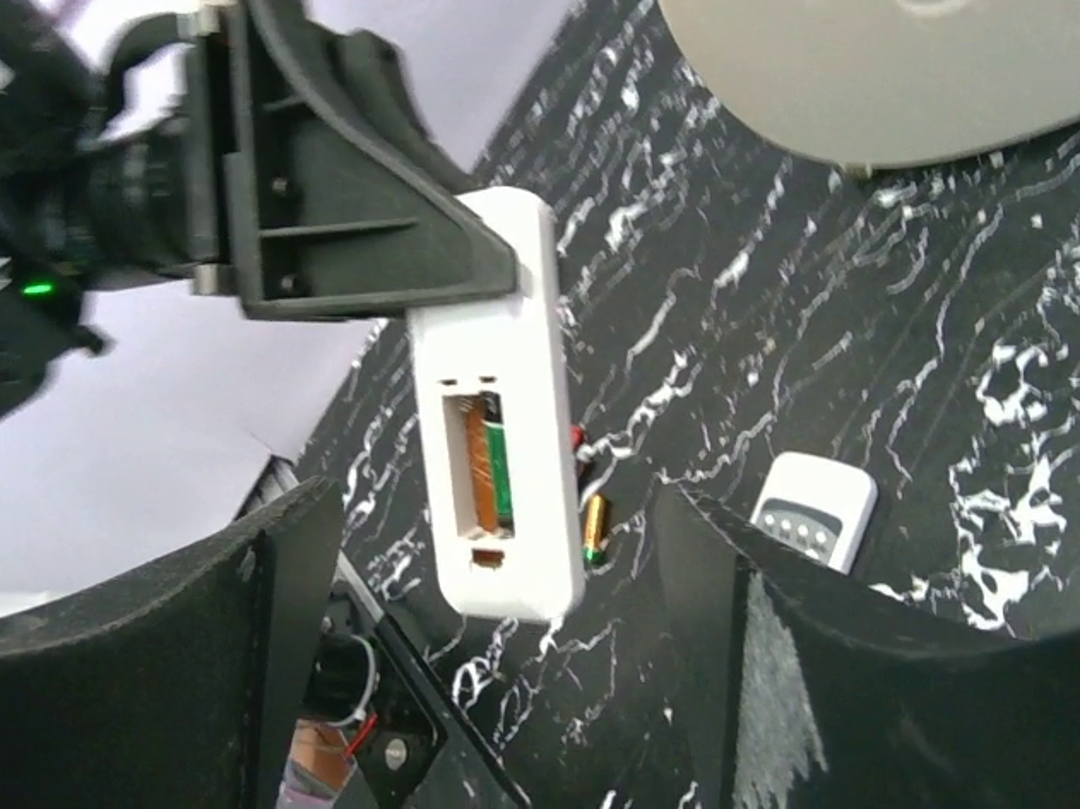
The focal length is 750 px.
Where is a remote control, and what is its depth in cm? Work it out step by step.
Pixel: (817, 493)
Endpoints: (762, 487), (864, 526)
Apparent span = sqrt((864 - 762)^2 + (526 - 487)^2) = 109 px
True span: about 5.4 cm
Distance from the camera = focal length * true span / apparent span = 750 * 5.4 / 109 = 37.2 cm
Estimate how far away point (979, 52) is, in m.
0.33
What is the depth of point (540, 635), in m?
0.47
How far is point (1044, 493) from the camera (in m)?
0.32
